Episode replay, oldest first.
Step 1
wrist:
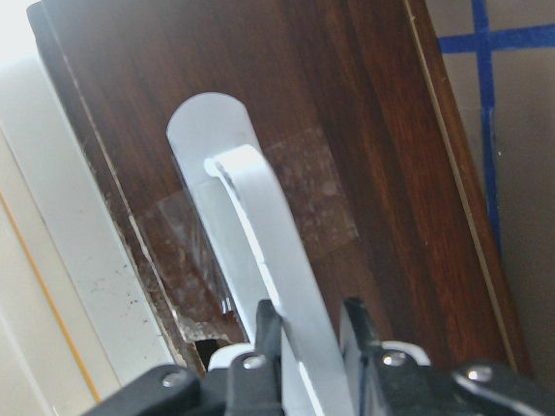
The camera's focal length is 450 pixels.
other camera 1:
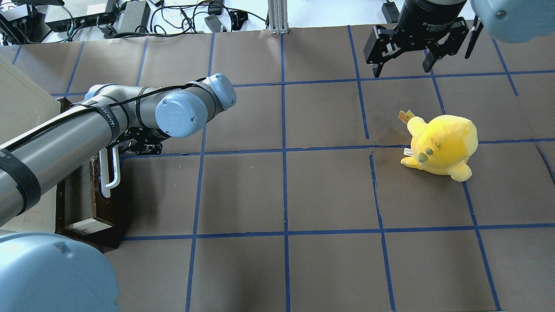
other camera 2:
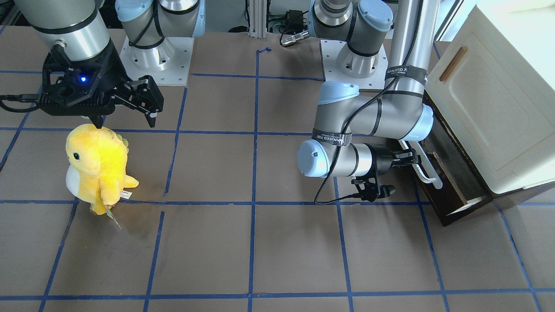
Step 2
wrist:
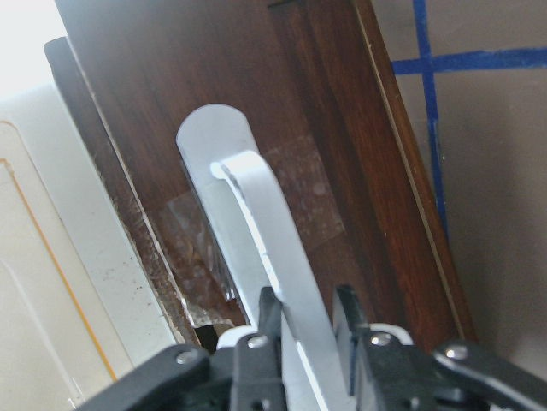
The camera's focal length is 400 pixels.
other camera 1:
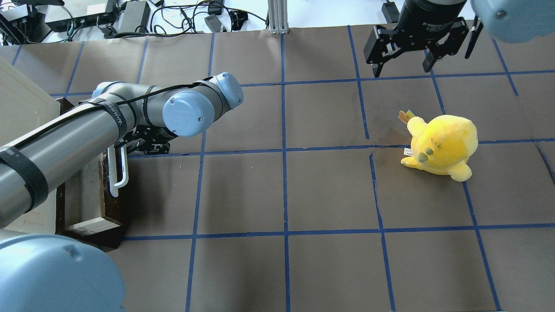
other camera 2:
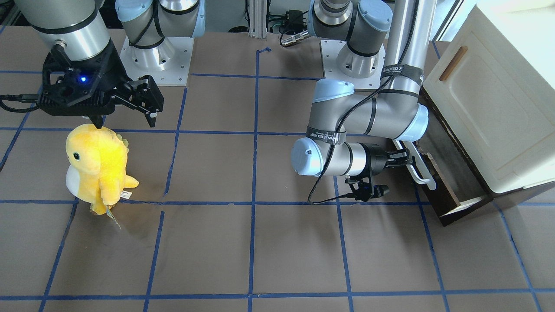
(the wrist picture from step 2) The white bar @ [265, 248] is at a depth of 0.136m.
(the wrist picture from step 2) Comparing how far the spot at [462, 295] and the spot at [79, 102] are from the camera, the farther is the spot at [462, 295].
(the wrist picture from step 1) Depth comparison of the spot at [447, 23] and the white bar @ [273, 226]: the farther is the spot at [447, 23].
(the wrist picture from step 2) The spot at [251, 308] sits 0.158m from the camera.
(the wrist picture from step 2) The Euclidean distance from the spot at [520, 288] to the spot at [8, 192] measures 0.311m.
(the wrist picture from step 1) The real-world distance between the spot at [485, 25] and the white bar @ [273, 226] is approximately 0.172m.
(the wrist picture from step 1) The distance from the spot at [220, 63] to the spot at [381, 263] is 0.140m.
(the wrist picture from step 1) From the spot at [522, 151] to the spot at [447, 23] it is 0.081m.
